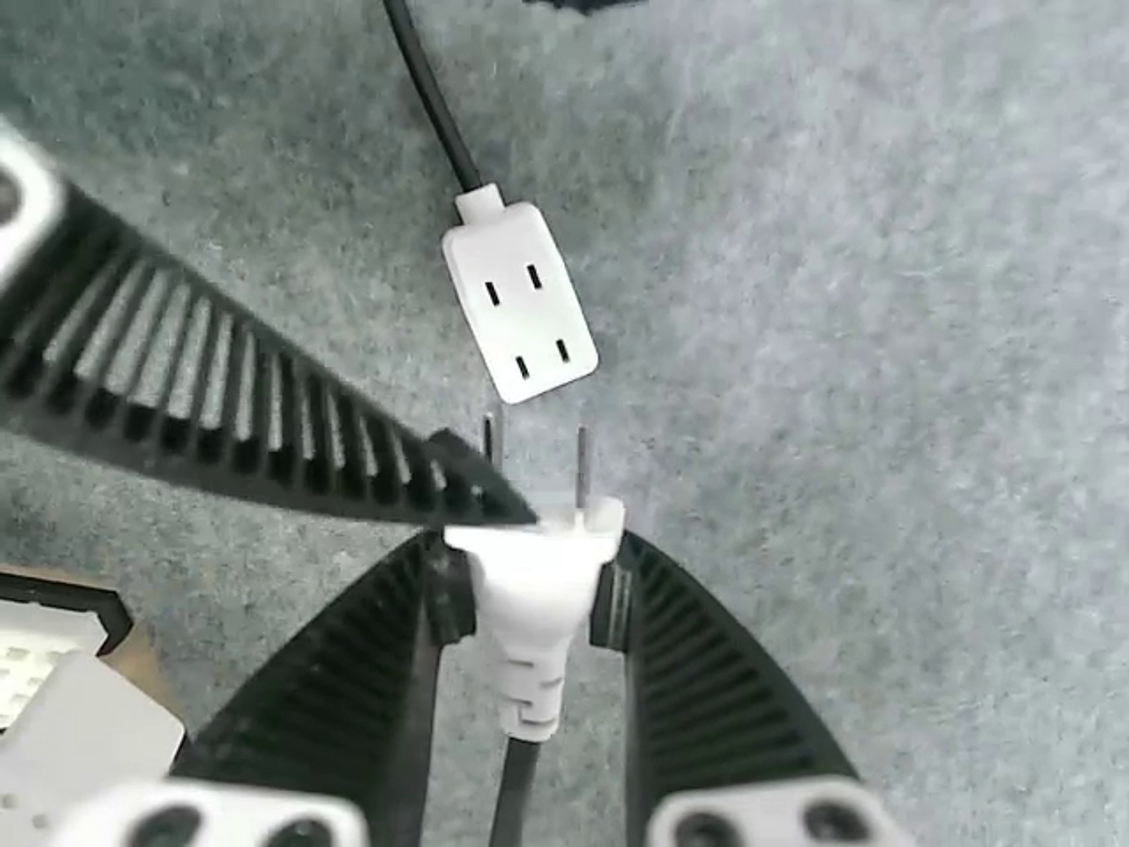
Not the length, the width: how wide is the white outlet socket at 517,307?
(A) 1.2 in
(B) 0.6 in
A
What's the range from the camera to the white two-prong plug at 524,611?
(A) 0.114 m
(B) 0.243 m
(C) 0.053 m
A
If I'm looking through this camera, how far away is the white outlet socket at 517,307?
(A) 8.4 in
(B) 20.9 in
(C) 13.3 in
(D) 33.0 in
A
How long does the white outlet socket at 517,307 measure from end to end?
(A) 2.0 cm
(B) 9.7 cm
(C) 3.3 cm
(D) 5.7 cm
D
